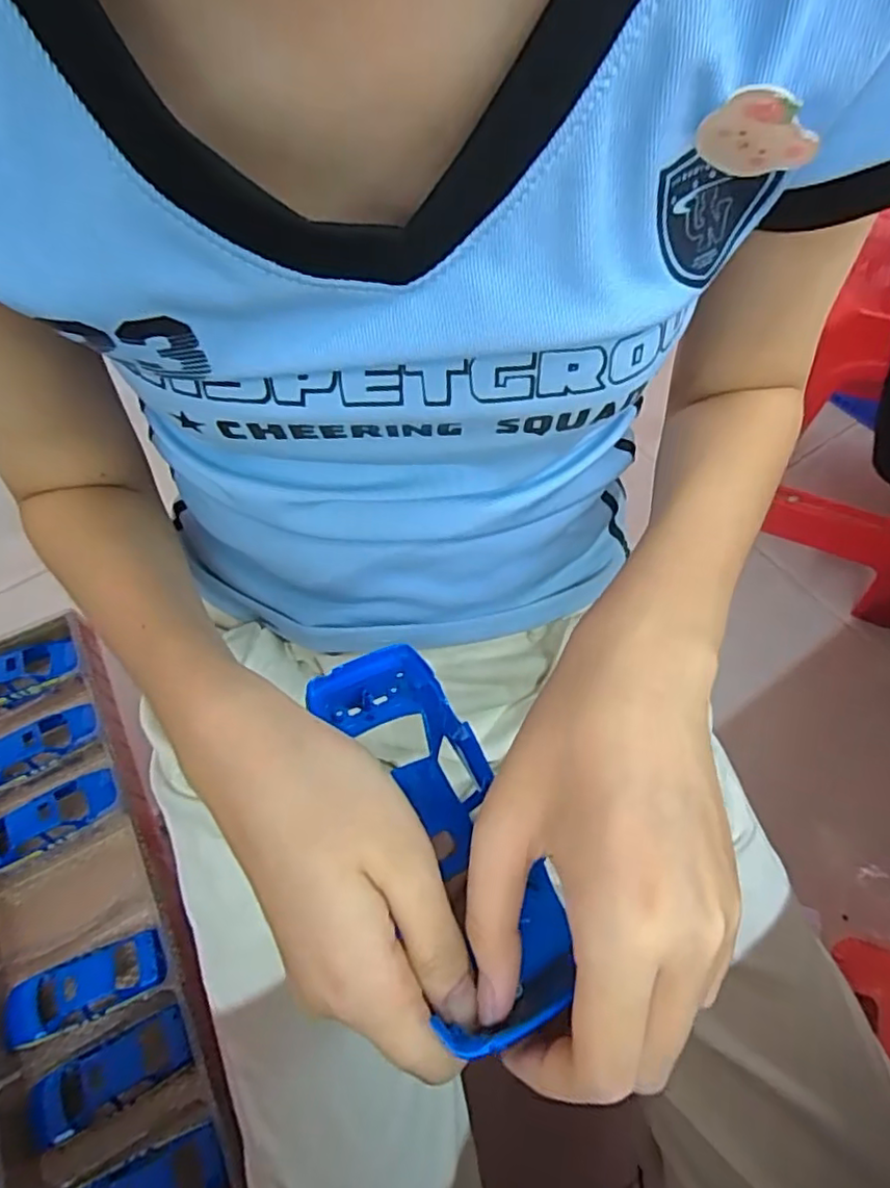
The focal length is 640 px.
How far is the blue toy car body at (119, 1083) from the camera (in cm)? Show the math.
Endpoints: (30, 1124), (186, 1028)
Physical size ≈ 14.5 cm
Size in the image = √((186 − 30)² + (1124 − 1028)²) = 183 px
Distance = focal length × physical size ÷ size in the image = 640 × 14.5 ÷ 183 = 50.7 cm
